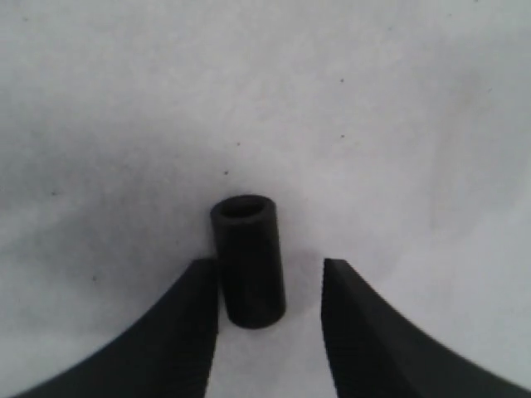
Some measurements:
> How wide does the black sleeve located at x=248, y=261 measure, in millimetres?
17mm.
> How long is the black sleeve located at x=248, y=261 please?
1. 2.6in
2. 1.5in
2
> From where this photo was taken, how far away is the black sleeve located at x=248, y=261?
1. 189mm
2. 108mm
2
